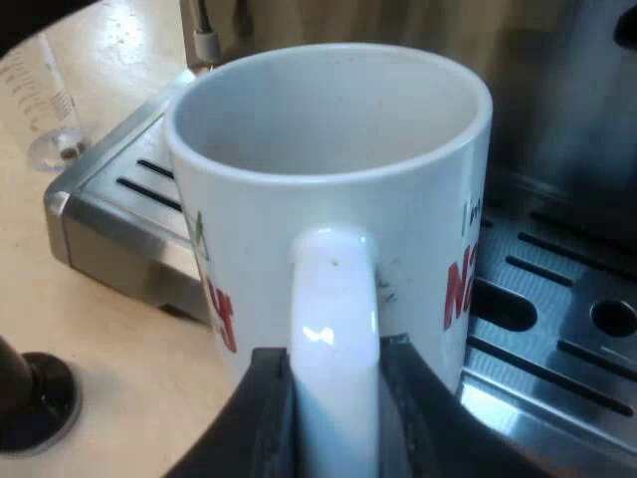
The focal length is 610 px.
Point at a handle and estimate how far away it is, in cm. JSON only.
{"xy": [333, 318], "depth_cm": 10.7}
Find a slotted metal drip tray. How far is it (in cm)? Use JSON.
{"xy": [557, 289], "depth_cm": 26.4}
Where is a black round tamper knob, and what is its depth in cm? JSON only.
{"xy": [25, 392], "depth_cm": 27.2}
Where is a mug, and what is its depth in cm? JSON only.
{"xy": [327, 149], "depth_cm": 19.5}
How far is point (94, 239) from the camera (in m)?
0.298
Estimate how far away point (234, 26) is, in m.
0.320
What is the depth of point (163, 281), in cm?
29.1
